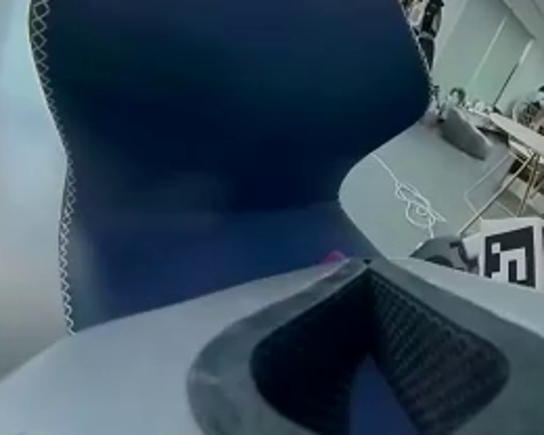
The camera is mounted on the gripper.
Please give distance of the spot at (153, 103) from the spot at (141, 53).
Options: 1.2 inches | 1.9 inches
1.9 inches
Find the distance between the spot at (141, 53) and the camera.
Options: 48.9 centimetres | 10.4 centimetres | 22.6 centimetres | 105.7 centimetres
22.6 centimetres
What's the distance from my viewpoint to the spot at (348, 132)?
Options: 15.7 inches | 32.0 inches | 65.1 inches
15.7 inches
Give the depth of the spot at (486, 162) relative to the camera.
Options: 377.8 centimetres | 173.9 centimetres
377.8 centimetres
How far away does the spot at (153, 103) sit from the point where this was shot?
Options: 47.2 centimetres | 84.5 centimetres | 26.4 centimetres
26.4 centimetres
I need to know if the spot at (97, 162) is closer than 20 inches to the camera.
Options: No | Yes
Yes
